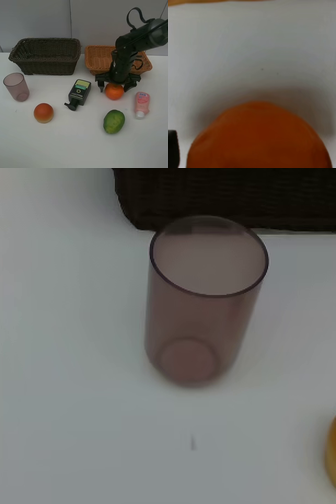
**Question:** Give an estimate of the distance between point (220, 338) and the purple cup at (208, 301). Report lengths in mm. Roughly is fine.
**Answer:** about 39 mm

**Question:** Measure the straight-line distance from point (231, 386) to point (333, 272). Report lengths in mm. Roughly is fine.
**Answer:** about 158 mm

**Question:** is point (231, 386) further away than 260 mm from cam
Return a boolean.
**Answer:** true

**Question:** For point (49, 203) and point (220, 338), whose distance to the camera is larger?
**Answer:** point (49, 203)

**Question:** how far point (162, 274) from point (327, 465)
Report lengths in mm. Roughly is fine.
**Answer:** about 163 mm

